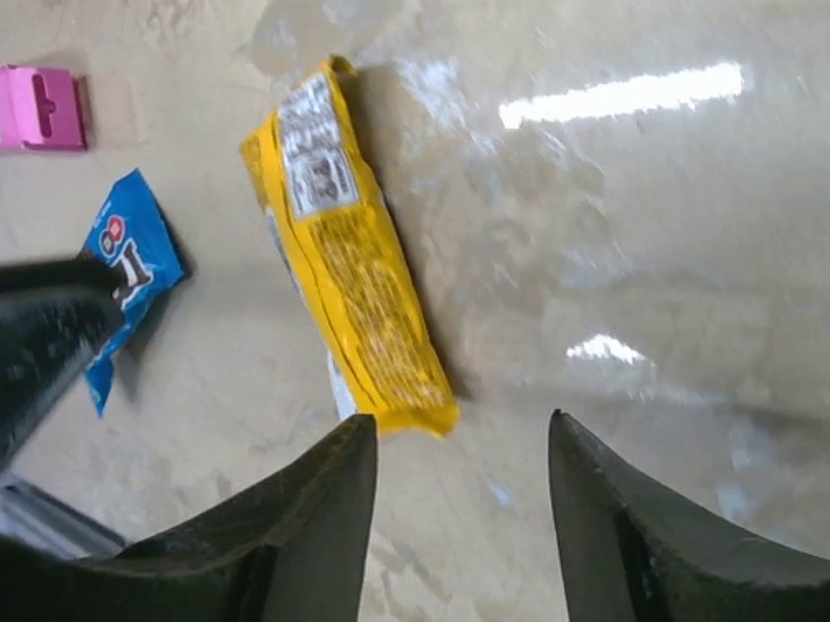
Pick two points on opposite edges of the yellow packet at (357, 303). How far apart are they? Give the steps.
Actual span ≈ 11.1 cm
Endpoints: (292, 95), (396, 429)
Span in the image = √((396 − 292)² + (429 − 95)²) = 350 px
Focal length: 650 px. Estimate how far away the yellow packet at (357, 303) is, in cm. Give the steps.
Distance = focal length × actual span ÷ span in the image = 650 × 11.1 ÷ 350 = 20.6 cm
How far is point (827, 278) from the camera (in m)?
0.138
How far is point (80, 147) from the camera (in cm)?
33.8
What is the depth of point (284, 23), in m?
0.226
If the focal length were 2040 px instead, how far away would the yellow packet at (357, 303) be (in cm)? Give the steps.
Distance = focal length × actual span ÷ span in the image = 2040 × 11.1 ÷ 350 = 64.7 cm
